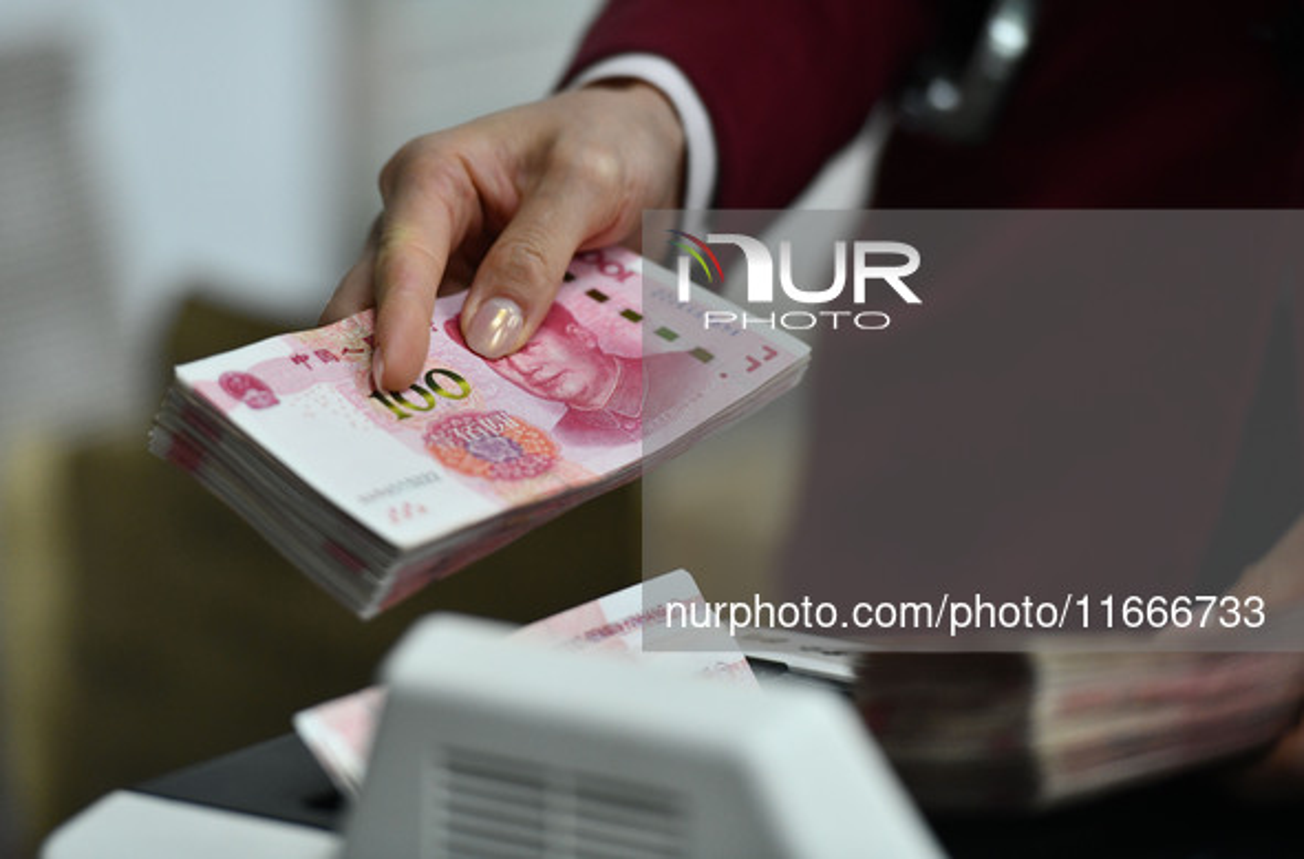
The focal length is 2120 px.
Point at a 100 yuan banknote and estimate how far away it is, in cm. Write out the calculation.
Pixel: (464, 425)
Endpoints: (155, 451), (804, 345)
Size in the image = √((804 − 155)² + (451 − 345)²) = 658 px
Real size ≈ 14.5 cm
Distance from the camera = focal length × real size / size in the image = 2120 × 14.5 / 658 = 46.7 cm
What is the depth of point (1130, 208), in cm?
58.9
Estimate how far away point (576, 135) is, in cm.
52.5
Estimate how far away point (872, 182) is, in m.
0.674
